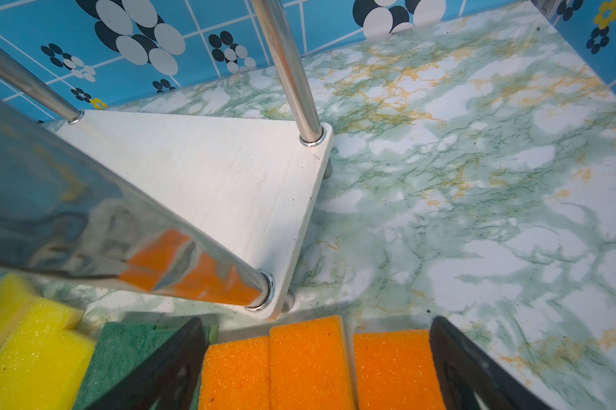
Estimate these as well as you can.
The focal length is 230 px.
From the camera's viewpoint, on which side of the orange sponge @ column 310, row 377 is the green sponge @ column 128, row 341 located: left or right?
left
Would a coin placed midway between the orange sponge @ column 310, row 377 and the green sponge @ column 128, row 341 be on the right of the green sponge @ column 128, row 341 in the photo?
yes
